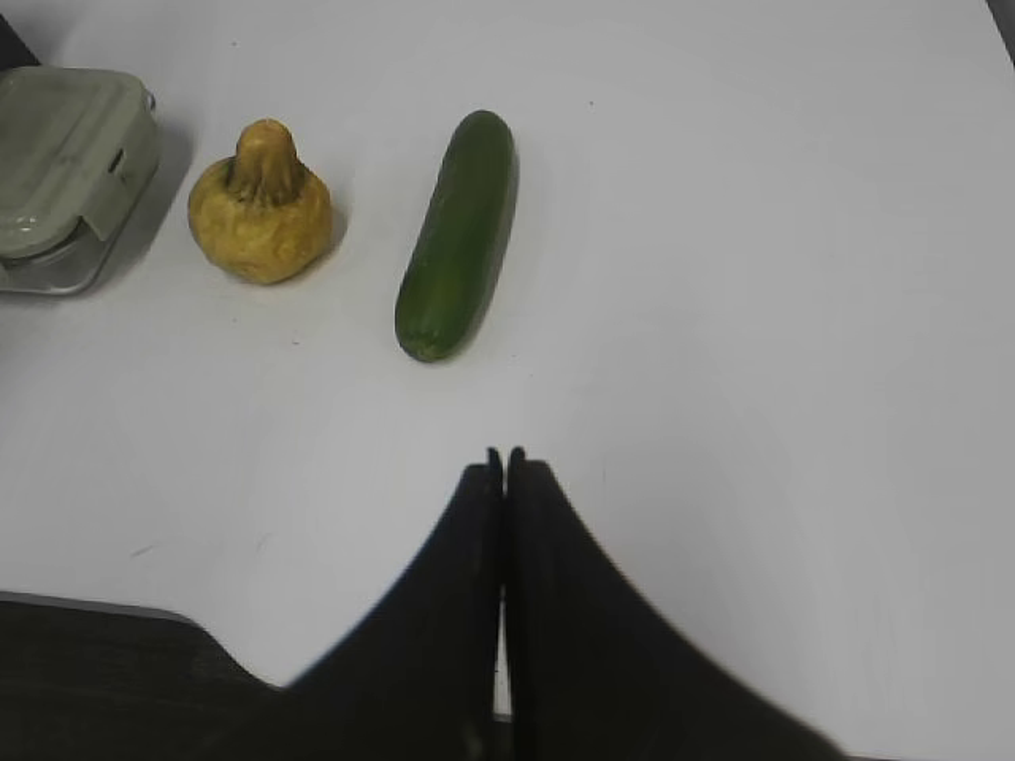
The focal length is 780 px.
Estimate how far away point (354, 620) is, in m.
0.33
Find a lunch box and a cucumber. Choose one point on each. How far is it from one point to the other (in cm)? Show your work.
Lunch box: pixel (62, 175), depth ≈ 39.6 cm
Cucumber: pixel (457, 232), depth ≈ 39.8 cm
Gap in the image plane ≈ 20.0 cm
Depth gap = 39.8 - 39.6 = 0.2 cm
Total distance = √(gap in the image plane² + depth gap²) = √(20.0² + 0.2²) = 20.0 cm
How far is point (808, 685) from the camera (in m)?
0.31
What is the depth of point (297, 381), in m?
0.39
